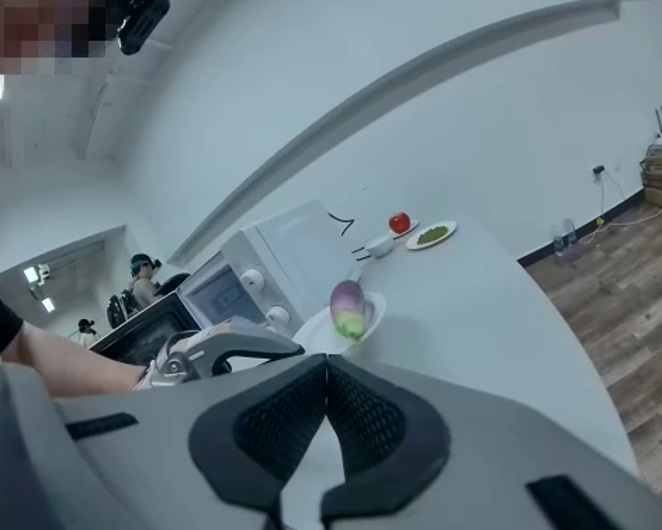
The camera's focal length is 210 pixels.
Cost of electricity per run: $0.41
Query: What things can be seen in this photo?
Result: A white table with a microwave, an eggplant, a bowl, a red round item and a plate of something green, plus a gripper, someone's arm and people in the background.
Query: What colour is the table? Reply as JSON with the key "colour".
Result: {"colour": "white"}
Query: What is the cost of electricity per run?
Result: The cost of electricity per run is $0.41.
Query: Let me check the distance from the microwave at (252, 277) to the point at (203, 187). Use cm. Just the number.
Result: 168.9
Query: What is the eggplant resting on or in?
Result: The eggplant is in a white bowl.
